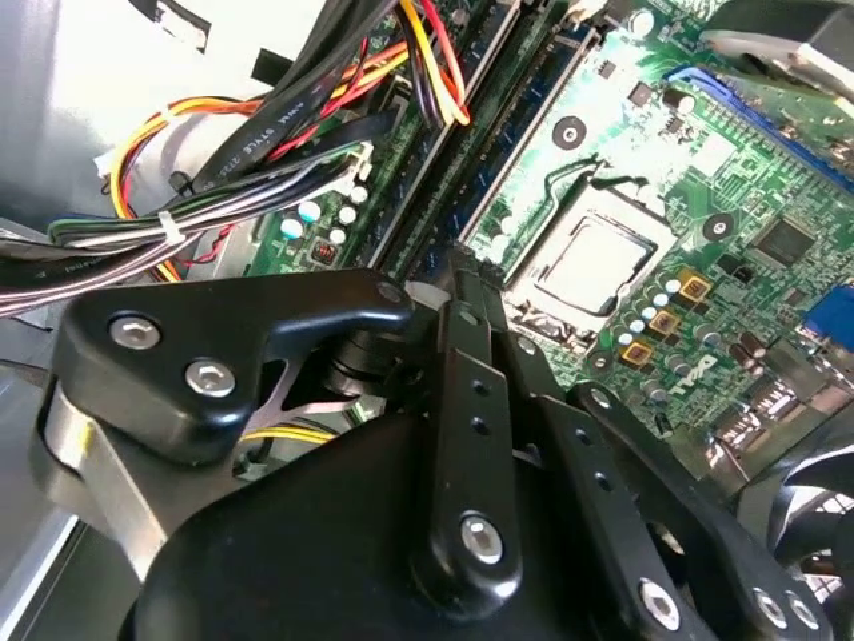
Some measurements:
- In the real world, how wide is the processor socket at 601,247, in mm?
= 55
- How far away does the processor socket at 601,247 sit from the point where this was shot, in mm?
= 203
